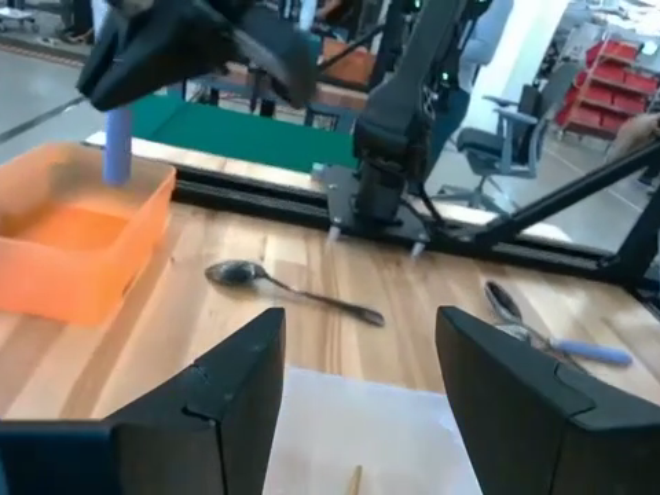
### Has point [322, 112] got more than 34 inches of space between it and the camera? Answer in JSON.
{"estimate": true}

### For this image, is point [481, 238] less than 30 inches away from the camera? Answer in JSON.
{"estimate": true}

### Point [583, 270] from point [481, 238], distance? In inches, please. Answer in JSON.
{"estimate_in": 6.3}

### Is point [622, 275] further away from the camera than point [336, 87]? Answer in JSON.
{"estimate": false}

